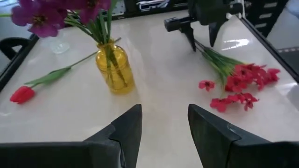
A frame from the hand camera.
<question>In this picture, the red tulip at (23, 93) is left of the gripper or right?</question>
<answer>Left</answer>
<question>What lateral correction lines the TCP up with the yellow vase at (114, 69)?</question>
<answer>0.083 m to the left</answer>
